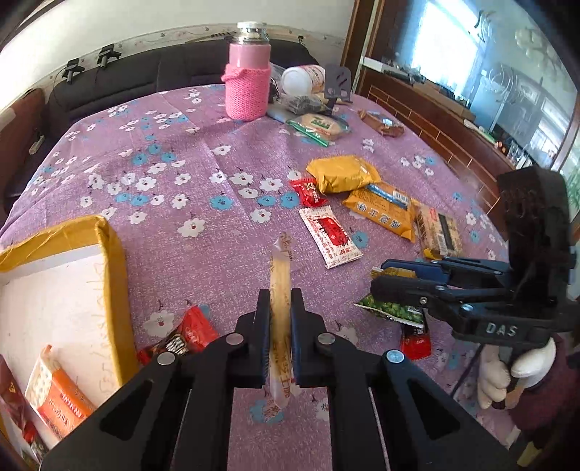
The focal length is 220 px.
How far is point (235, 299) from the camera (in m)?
0.171
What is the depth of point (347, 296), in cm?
18.5
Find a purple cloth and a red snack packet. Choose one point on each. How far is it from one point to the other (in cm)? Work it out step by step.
Purple cloth: pixel (149, 162), depth ≈ 25.2 cm
Red snack packet: pixel (305, 187), depth ≈ 23.8 cm
Offset across the image ≈ 20.6 cm
Depth offset = 25.2 - 23.8 = 1.4 cm
Distance = √(offset across the image² + depth offset²) = √(20.6² + 1.4²) = 20.6 cm
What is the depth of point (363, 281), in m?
0.197
